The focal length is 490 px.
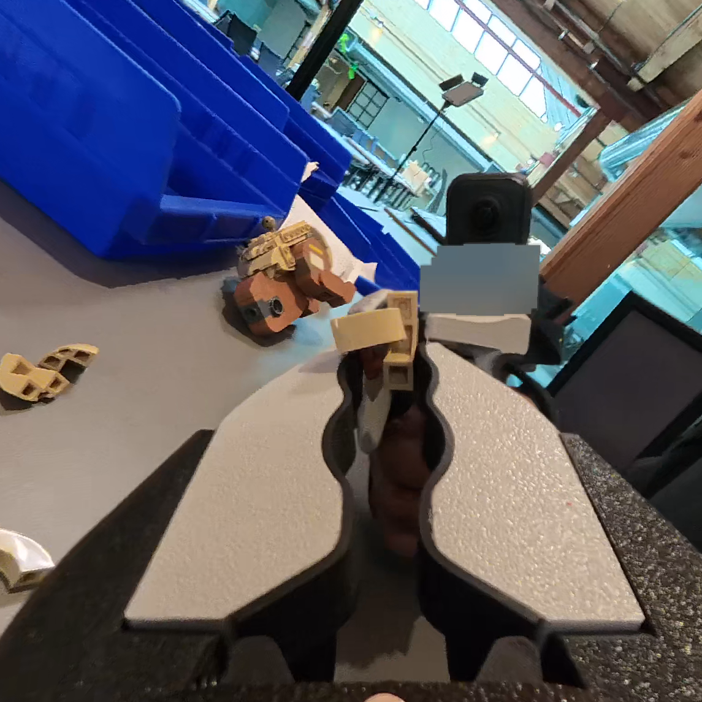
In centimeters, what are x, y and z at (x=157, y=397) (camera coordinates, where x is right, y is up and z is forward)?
(-8.9, -2.5, 24.2)

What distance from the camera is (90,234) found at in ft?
0.99

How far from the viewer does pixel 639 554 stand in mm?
65

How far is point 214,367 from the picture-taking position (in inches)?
11.54

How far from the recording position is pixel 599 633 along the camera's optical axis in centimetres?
5.6

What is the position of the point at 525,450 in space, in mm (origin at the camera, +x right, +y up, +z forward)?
(32, -19, 86)

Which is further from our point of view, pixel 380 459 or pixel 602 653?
pixel 380 459

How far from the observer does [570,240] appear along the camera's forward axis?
1.61m

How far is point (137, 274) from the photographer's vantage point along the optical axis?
32.1cm

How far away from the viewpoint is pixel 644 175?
1.50 m

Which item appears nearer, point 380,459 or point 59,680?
point 59,680

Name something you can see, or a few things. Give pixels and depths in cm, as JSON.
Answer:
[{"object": "brown-and-tan brick model", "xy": [276, 295], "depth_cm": 36.3}, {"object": "grey table", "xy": [25, 464], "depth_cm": 17.3}, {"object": "small tan brick assembly", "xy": [369, 331], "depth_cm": 11.7}]

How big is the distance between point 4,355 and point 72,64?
163 mm

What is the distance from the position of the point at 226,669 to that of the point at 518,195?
0.817 ft

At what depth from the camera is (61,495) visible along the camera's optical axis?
171 millimetres

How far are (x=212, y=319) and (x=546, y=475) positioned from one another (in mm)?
288

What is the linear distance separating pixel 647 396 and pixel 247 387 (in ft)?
2.45
